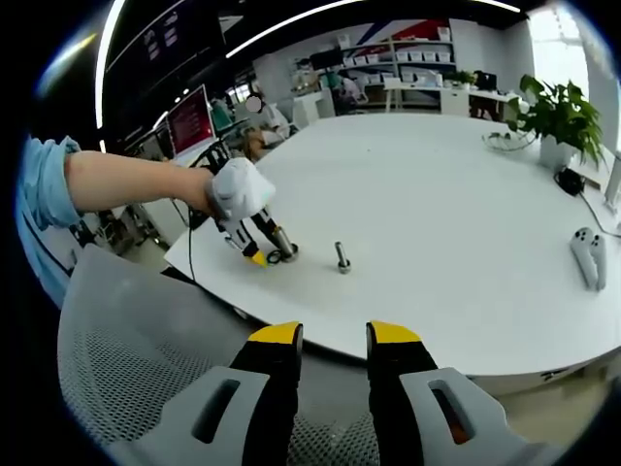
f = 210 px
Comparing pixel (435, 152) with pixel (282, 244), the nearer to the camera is pixel (282, 244).
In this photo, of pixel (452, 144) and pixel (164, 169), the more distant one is pixel (452, 144).
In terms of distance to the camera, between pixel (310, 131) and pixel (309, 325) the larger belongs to pixel (310, 131).
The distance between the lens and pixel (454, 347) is 187 millimeters.
